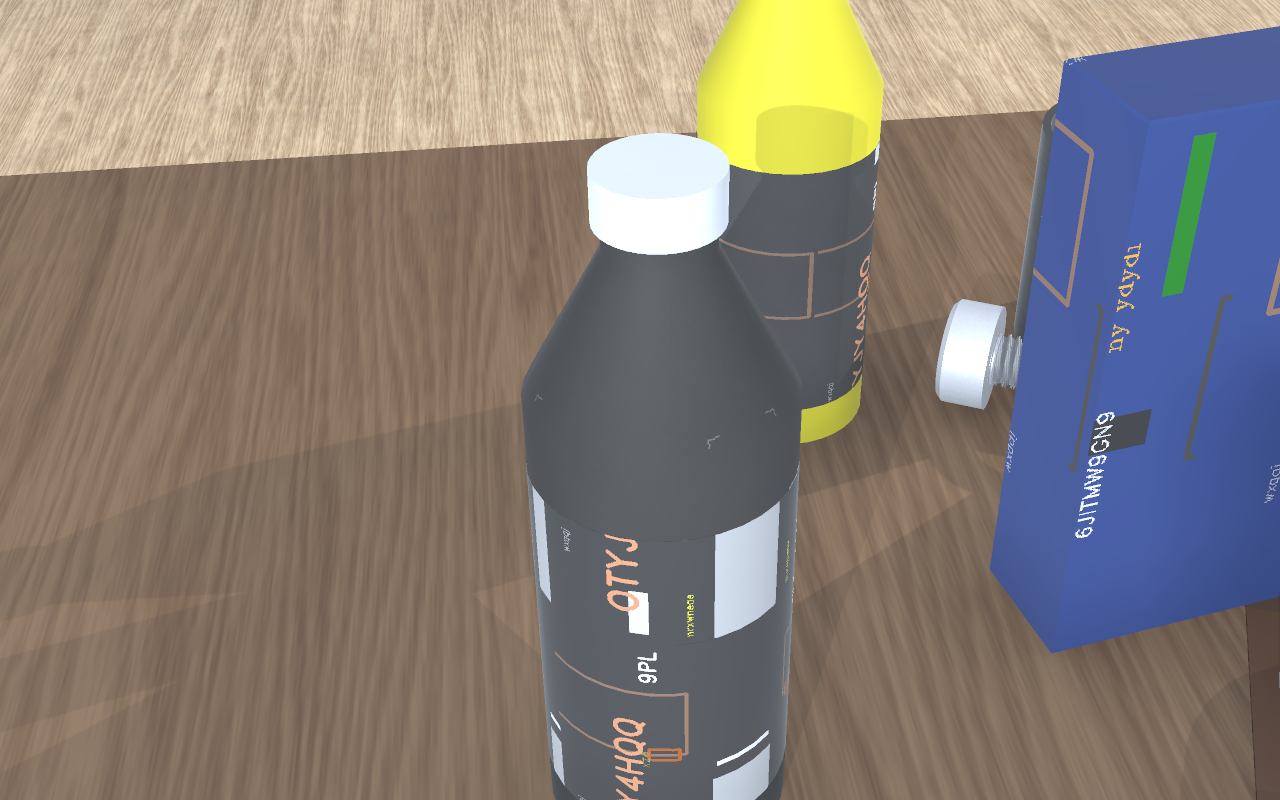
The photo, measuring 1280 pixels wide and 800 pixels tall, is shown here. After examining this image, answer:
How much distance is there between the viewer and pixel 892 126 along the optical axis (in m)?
0.77

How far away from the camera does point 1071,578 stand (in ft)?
1.50

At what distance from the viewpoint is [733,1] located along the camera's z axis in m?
2.92

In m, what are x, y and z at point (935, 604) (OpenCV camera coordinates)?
(0.093, 0.064, 0.494)

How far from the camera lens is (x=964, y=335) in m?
0.56

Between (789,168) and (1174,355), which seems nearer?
(1174,355)

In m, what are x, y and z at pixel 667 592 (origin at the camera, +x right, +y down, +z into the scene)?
(0.006, 0.044, 0.358)

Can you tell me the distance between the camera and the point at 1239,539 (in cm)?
46.9

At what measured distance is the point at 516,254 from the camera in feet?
2.22

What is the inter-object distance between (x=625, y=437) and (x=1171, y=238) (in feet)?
0.51

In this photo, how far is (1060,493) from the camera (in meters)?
0.45

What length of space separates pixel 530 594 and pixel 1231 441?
216 mm

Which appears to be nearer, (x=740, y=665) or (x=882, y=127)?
(x=740, y=665)

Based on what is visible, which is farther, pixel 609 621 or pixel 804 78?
pixel 804 78

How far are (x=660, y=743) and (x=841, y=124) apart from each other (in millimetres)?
209

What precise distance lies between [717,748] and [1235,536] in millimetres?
181

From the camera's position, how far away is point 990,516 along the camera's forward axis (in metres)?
0.53
